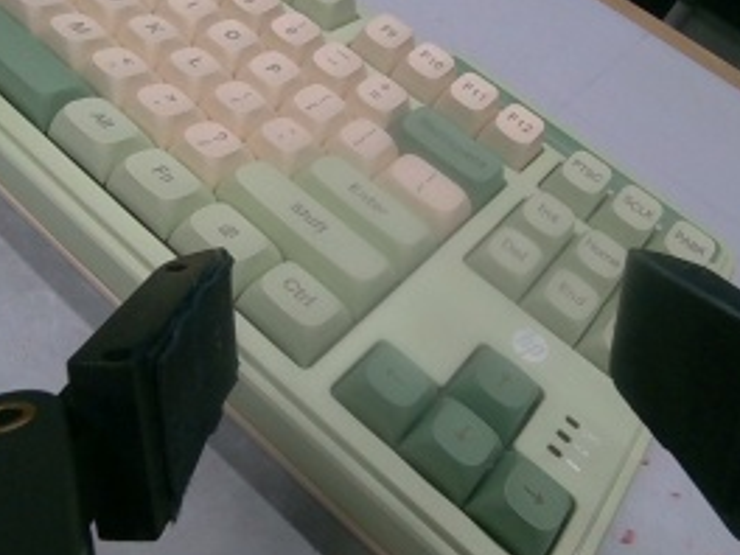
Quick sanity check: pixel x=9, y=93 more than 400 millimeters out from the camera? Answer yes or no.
no
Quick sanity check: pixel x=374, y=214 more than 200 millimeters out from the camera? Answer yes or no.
no
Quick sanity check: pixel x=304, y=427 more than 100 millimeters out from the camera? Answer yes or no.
yes
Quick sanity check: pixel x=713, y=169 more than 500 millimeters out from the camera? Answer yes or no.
no
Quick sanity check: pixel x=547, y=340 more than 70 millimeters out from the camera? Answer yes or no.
yes
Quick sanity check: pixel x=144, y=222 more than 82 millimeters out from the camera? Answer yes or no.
yes
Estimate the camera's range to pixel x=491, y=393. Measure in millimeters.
It's about 139 millimeters away.
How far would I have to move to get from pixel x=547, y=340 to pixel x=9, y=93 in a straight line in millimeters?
Roughly 158 millimeters.
